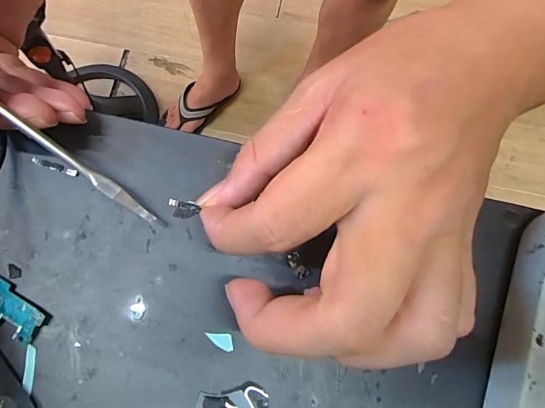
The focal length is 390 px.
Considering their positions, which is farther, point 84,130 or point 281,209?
point 84,130

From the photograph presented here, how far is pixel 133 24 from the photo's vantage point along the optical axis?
1068 mm

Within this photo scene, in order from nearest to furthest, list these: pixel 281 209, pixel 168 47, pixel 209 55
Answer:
pixel 281 209 < pixel 209 55 < pixel 168 47

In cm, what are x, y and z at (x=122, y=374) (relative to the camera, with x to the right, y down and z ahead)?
(-6.5, 7.4, 16.3)

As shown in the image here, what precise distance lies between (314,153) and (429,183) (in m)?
0.037

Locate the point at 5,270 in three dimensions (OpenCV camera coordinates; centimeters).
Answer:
(-12.2, 3.0, 16.9)

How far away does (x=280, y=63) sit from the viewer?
1077mm

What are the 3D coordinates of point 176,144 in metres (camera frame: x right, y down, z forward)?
(-0.048, -0.030, 0.192)

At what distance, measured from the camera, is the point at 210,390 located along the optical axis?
0.537 ft

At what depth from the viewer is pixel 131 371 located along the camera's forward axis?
0.536 ft

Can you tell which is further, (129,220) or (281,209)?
(129,220)

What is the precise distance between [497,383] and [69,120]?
214mm

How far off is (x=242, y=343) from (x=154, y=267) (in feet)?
0.173

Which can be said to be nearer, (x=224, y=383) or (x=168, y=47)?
(x=224, y=383)

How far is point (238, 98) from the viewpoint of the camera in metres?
1.041

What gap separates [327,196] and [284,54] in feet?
3.428

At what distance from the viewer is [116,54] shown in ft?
3.424

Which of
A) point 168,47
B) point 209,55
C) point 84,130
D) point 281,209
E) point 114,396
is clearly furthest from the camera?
point 168,47

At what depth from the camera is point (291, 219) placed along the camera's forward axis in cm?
13.1

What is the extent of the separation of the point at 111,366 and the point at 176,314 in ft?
0.115

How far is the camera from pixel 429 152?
0.123m

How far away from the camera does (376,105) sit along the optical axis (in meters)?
0.124

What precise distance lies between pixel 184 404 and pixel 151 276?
56 mm
